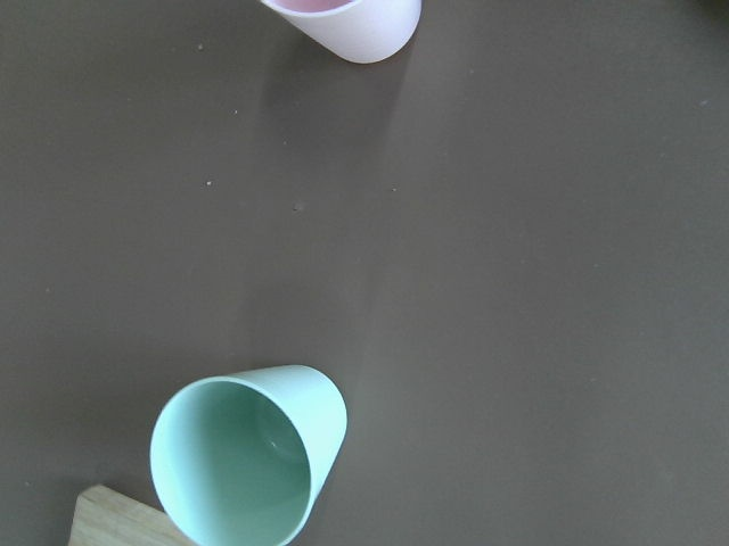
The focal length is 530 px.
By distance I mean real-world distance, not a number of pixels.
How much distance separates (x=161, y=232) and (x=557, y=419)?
0.816 feet

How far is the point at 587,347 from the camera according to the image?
0.261 metres

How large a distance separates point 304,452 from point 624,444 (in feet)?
0.547

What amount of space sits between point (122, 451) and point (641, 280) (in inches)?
12.47

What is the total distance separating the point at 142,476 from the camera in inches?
12.93

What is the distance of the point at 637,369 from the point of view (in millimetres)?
255

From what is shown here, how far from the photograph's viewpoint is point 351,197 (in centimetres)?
29.0

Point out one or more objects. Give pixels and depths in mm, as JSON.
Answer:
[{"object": "pink cup", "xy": [346, 24], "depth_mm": 225}, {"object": "green cup", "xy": [245, 462], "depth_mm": 279}]

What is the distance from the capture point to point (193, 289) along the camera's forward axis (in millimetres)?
317

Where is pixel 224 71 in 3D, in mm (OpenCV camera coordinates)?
(-82, -117, 308)

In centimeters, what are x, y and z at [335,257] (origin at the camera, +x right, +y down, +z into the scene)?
(-1.7, -0.8, 29.4)

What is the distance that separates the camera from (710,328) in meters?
0.247

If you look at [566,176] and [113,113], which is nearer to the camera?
[566,176]

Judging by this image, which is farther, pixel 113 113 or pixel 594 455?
pixel 113 113

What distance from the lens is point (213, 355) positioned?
0.314 metres

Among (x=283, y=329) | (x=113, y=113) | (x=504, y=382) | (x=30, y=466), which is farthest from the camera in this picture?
(x=30, y=466)

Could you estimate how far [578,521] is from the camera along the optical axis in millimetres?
264

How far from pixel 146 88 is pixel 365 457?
256 millimetres
